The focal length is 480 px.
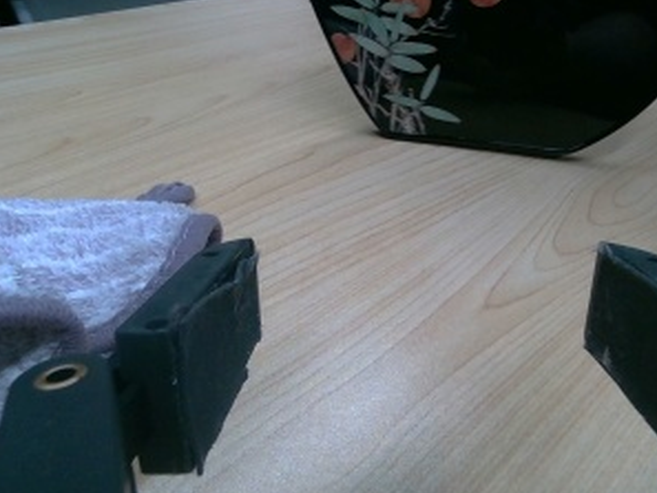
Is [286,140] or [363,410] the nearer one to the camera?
[363,410]

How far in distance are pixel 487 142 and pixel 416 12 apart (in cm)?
7.4

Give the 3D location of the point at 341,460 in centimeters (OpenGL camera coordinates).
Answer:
(0.4, -5.6, -12.7)

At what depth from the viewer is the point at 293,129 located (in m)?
0.27

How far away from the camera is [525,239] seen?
0.633 feet

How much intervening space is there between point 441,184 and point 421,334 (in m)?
0.09

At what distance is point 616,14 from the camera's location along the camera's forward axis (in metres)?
0.19

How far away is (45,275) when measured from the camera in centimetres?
15.6

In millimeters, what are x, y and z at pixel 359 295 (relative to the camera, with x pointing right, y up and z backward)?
(12, -17, -172)

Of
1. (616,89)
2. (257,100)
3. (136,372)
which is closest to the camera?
(136,372)

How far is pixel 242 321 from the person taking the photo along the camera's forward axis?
0.09m

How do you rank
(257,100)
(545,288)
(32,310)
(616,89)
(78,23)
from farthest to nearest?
(78,23)
(257,100)
(616,89)
(545,288)
(32,310)

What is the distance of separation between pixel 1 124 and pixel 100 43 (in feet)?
0.47

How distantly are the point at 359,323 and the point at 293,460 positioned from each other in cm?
5.0

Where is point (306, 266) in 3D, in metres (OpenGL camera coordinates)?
(-0.008, -0.008, -0.185)

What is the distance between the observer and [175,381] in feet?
0.22

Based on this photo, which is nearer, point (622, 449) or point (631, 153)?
point (622, 449)

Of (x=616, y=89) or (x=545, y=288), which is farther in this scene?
(x=616, y=89)

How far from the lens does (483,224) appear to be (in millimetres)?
202

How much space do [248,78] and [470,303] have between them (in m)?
0.24

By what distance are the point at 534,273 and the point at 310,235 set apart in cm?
9.0

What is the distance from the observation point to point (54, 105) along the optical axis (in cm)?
30.3

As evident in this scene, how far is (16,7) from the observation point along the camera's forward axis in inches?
58.03
